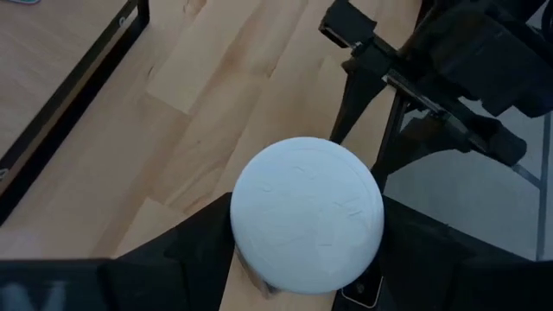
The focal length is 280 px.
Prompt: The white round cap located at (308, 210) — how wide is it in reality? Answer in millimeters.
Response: 47 millimeters

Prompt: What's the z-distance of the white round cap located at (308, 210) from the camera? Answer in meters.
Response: 0.086 meters

